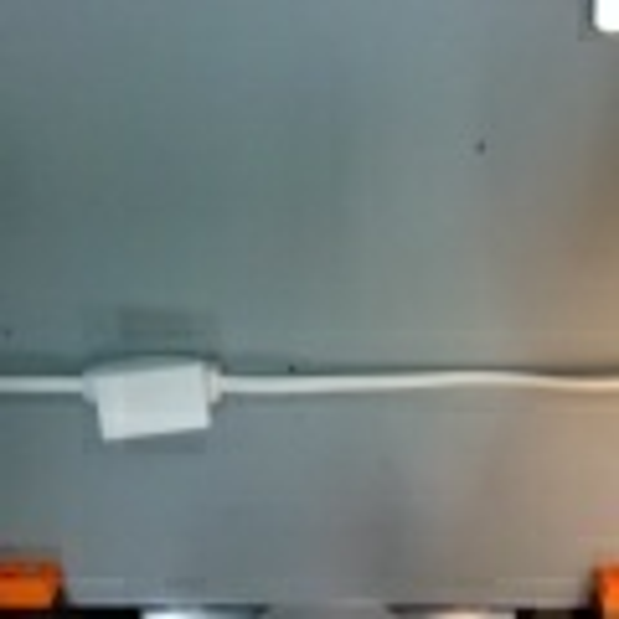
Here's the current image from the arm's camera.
the white block-shaped adapter at [147, 399] distance to camera - 33 cm
true distance pixel [569, 410] to pixel [208, 337] - 17 cm
pixel [585, 214] depth value - 32 cm
